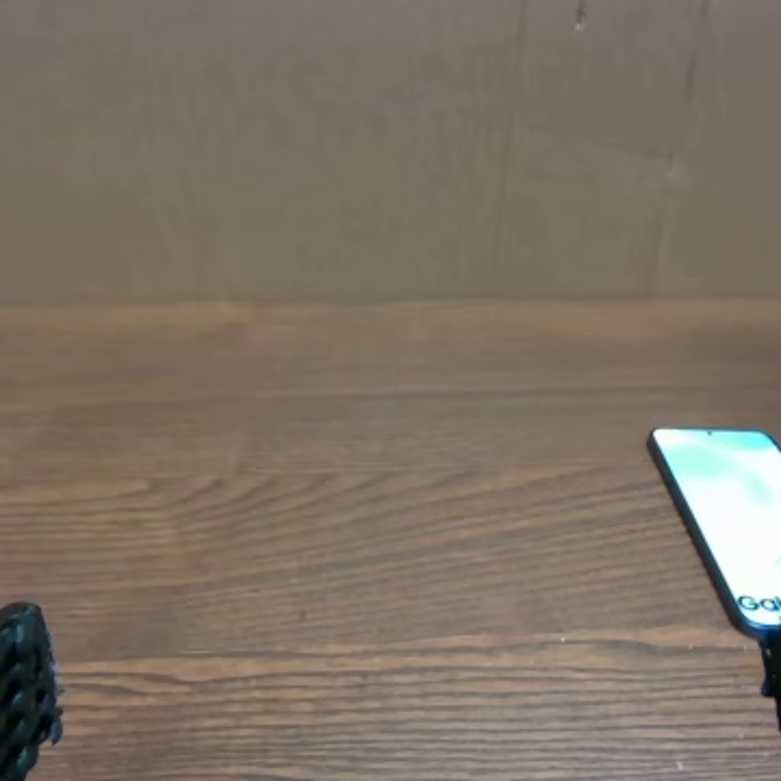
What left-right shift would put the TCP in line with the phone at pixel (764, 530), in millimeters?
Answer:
right by 188 mm
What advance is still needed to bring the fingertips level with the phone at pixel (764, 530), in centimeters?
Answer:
22.0 cm
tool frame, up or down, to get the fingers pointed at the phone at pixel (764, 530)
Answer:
down
